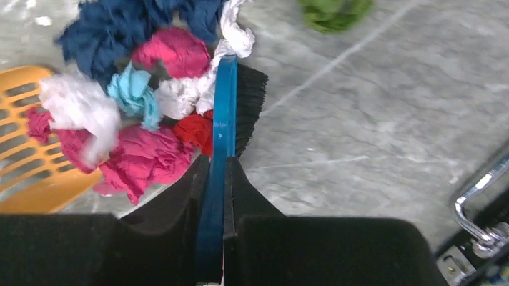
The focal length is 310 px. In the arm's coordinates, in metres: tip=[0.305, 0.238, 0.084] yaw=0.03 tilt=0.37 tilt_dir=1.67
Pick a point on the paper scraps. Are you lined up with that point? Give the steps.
Paper scraps: pixel (135, 96)
Spot straight below the gripper: (224, 96)
Error right in the image ≈ -0.055 m
Error up in the image ≈ 0.010 m
Image right, in the arm's axes = (cos(yaw), sin(yaw)) = (cos(0.03), sin(0.03)) = (1.000, 0.030)
Image up, in the arm's axes = (-sin(yaw), cos(yaw)) = (-0.030, 1.000)
Move = error right * image right + error up * image up = -0.055 * (1.000, 0.030) + 0.010 * (-0.030, 1.000) = (-0.055, 0.008) m
New position = tip + move = (0.305, 0.238) + (-0.055, 0.008) = (0.250, 0.246) m
Length of the move = sqrt((-0.055)^2 + 0.008^2) = 0.056 m
Lined up (within 0.02 m)? 0.056 >= 0.02, so no
